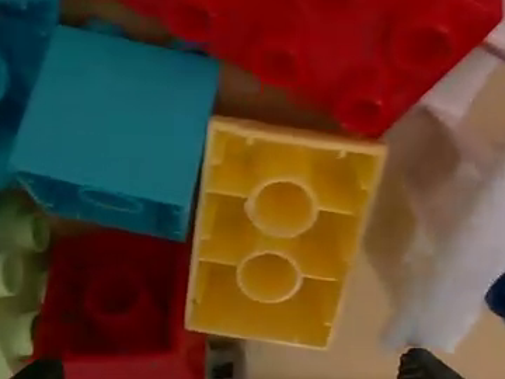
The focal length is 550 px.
- the small yellow block @ (285, 193) breadth (centimeters): 3.1
- the glossy red brick @ (111, 320) depth (centimeters): 11.6
- range to the small yellow block @ (285, 193) (centimeters): 10.5
- the glossy red brick @ (111, 320) to the small yellow block @ (285, 193) straight line (centimeters): 4.6
